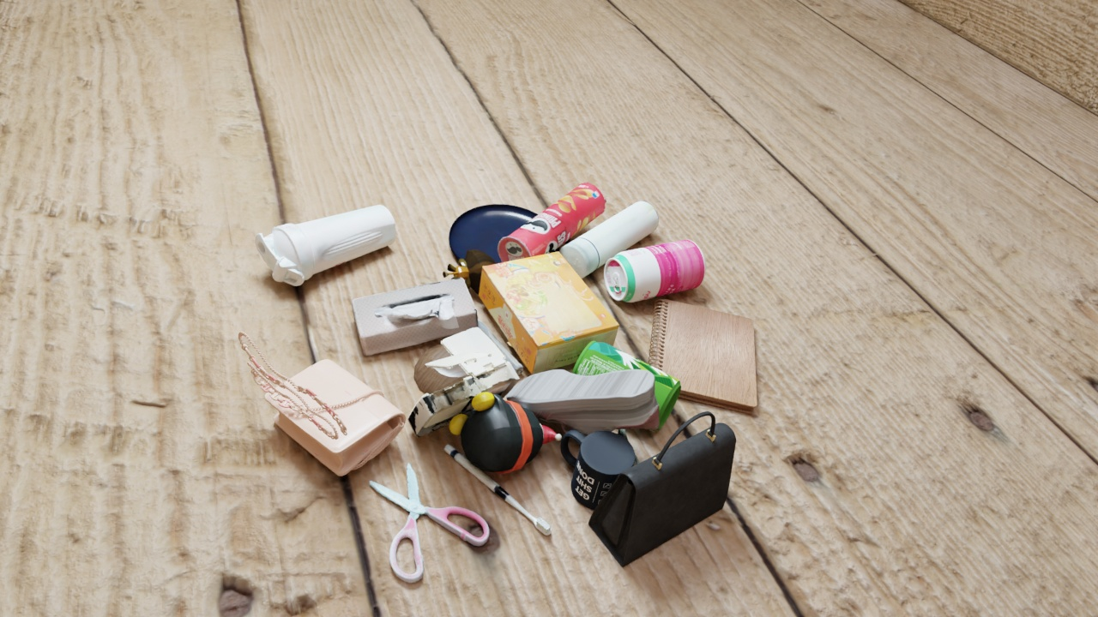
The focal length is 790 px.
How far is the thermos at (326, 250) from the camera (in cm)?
129.8
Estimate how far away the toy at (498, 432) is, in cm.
104.0
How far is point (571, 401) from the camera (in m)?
1.038
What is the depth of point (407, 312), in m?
1.164
